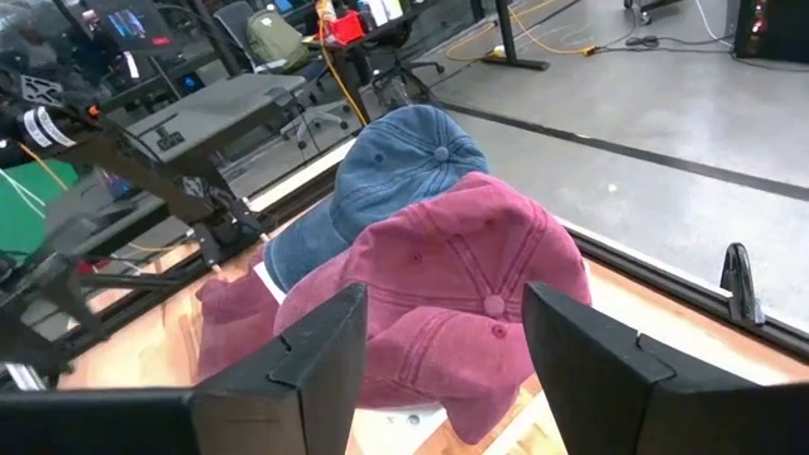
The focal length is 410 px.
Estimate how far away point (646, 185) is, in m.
1.84
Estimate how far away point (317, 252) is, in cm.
40.7
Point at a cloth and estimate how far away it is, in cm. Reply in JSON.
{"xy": [445, 260], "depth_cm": 32.2}
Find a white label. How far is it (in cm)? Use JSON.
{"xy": [52, 130], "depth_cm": 48.9}
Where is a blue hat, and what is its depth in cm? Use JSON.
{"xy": [413, 152], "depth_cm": 43.4}
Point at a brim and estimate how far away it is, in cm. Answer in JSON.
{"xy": [307, 244], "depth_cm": 41.6}
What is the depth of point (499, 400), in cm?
25.1
